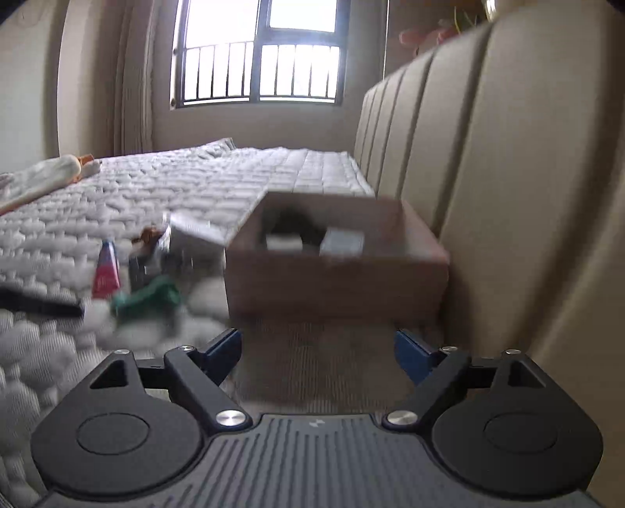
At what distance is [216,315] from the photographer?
0.863 feet

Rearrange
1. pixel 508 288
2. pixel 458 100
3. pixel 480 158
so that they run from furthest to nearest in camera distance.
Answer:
pixel 458 100 > pixel 480 158 > pixel 508 288

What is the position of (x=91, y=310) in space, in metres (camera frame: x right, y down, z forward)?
(-0.240, 0.049, 0.237)

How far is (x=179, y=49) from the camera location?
174.2 centimetres

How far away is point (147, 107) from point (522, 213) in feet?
8.587

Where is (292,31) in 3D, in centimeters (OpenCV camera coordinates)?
(-19.6, -179.0, 170.5)

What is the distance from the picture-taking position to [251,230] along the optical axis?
323mm

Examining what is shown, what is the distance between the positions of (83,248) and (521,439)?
0.524 metres

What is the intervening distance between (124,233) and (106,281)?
0.531 ft

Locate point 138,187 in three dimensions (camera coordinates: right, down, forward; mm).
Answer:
(-488, -208, 667)

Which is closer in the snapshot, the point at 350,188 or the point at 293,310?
the point at 293,310

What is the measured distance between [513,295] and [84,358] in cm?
33.1

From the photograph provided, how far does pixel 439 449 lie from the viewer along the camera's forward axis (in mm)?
44

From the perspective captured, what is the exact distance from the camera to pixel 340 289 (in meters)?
0.254

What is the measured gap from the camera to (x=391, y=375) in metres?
0.214

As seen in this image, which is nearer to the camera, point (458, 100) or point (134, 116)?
point (458, 100)

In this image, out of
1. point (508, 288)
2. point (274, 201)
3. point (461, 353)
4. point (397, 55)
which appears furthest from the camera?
point (397, 55)

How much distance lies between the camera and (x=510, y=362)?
0.076m

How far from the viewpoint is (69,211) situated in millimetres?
505

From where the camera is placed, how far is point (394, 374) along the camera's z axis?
8.46 inches

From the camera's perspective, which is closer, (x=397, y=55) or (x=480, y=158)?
(x=480, y=158)

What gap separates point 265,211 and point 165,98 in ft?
7.648
